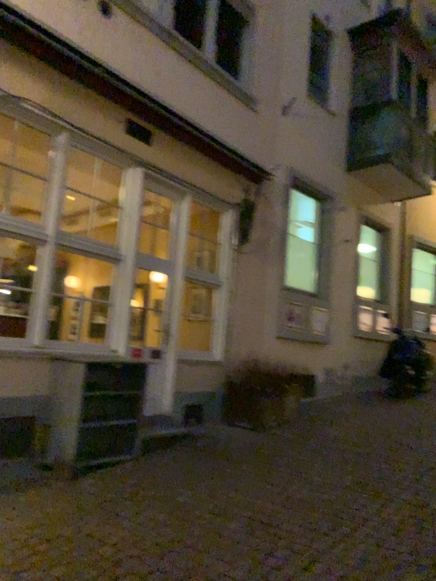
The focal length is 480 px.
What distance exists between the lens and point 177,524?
3037 millimetres

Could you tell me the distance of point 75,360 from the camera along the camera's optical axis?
13.5ft

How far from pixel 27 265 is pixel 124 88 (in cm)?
187

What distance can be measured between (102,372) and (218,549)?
2.18m

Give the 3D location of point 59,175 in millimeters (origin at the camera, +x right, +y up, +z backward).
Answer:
(-1433, 993, -4391)

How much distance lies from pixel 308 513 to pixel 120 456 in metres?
1.83

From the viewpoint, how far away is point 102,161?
4.82 metres

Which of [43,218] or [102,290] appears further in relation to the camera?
[102,290]

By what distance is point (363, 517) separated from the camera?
10.6 ft

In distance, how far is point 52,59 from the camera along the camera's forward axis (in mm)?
4109

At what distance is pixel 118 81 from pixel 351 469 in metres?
4.03

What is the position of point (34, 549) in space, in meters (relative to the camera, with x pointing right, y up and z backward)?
(-0.99, -1.44, -2.63)

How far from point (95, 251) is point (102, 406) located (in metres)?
1.46

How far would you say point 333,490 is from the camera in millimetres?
3697

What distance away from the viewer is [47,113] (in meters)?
4.18

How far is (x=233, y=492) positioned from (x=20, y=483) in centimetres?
157

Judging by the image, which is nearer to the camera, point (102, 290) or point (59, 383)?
point (59, 383)

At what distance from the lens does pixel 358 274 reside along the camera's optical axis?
4.18m

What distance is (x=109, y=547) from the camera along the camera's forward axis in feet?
8.87

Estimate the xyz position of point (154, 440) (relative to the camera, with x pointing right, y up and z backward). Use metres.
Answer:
(-0.61, -1.53, -4.75)
